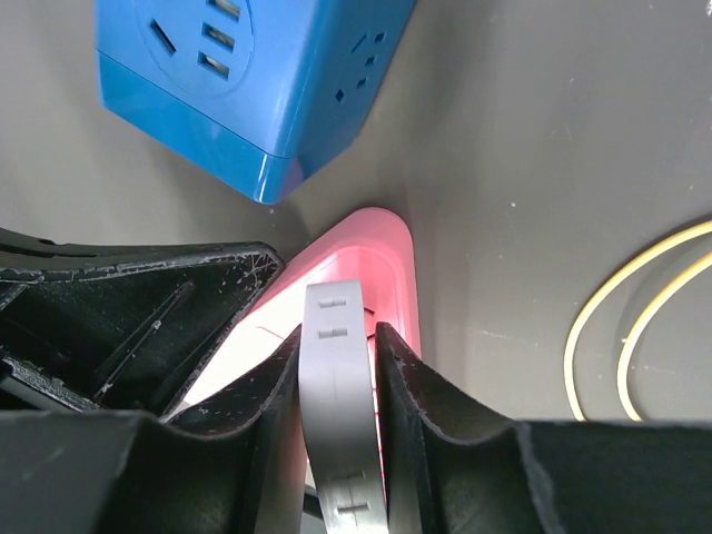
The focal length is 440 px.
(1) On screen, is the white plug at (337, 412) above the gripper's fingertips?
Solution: no
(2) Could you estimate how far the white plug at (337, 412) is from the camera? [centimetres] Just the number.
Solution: 10.0
